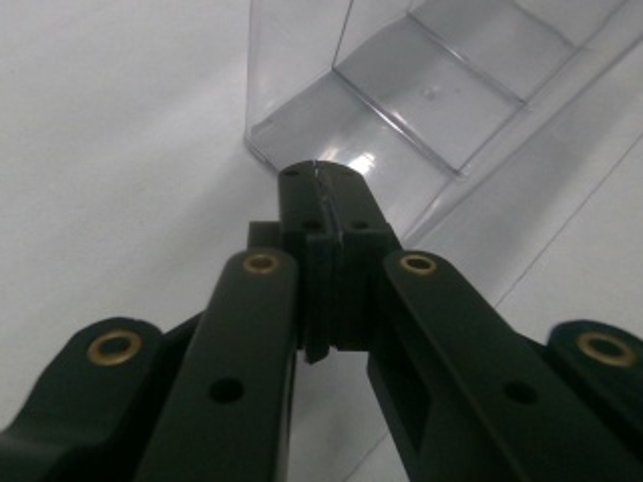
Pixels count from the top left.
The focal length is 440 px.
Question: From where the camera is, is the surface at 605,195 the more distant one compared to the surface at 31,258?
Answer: Yes.

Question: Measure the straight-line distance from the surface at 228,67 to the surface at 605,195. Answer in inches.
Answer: 5.0

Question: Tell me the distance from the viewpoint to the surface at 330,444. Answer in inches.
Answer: 3.9

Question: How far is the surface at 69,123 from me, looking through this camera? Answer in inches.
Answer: 4.6

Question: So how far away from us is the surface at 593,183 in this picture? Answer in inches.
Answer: 5.7

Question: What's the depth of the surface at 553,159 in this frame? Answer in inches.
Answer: 5.7

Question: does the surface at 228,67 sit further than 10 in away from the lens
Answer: No.

